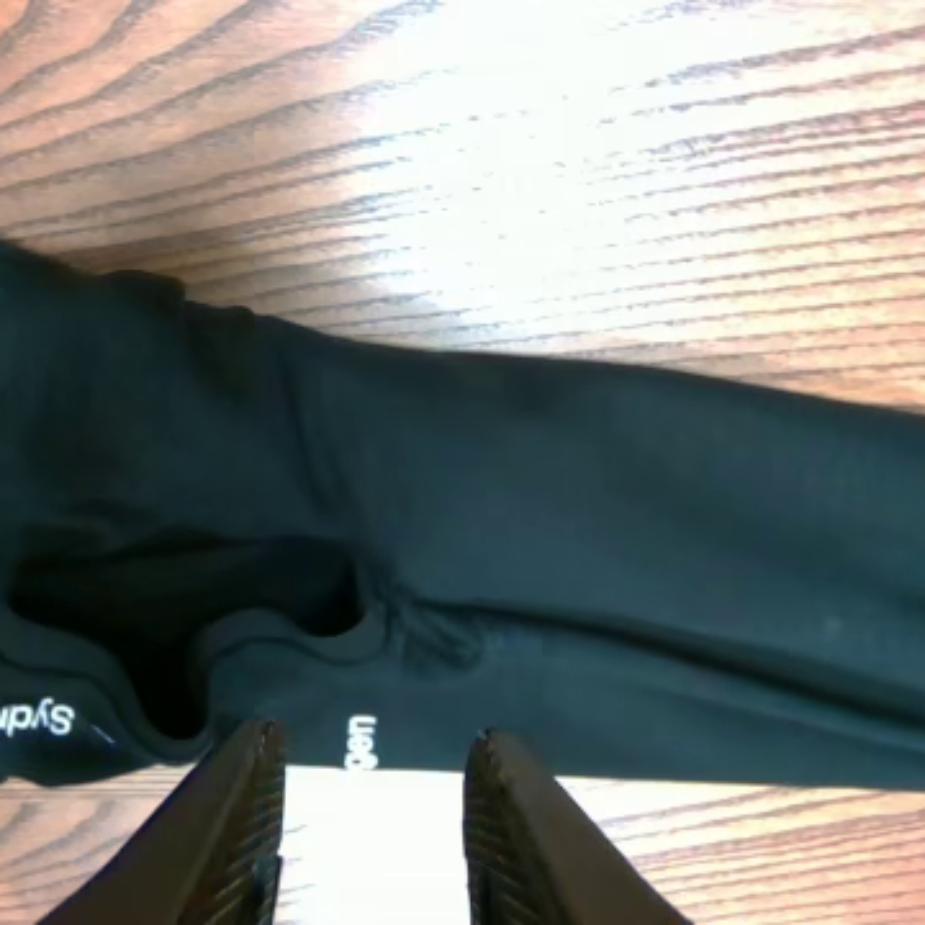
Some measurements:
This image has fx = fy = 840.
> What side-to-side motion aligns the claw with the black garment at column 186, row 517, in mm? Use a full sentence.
Lining my fingers up with the black garment at column 186, row 517 takes a sideways move of 63 mm left.
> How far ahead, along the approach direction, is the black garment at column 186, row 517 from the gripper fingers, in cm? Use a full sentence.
The forward offset of the black garment at column 186, row 517 from the gripper's fingertips along the tool axis is 16.5 cm.
